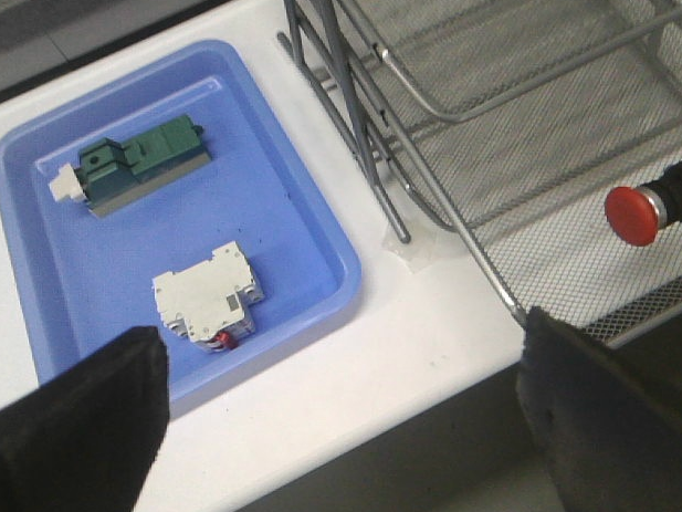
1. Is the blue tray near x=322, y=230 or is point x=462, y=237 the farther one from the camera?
The blue tray near x=322, y=230 is further.
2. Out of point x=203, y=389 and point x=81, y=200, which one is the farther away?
Farther: point x=81, y=200
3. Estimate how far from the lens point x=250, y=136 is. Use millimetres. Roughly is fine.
533 millimeters.
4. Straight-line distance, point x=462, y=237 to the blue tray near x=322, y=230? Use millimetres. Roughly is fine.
Looks like 157 millimeters.
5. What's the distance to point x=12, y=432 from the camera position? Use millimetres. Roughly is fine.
I'd estimate 65 millimeters.
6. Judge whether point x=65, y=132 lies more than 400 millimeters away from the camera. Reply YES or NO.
YES.
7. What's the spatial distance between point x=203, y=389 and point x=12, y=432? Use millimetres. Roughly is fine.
Somewhere around 375 millimeters.
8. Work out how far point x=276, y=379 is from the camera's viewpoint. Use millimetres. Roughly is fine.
Maybe 429 millimeters.
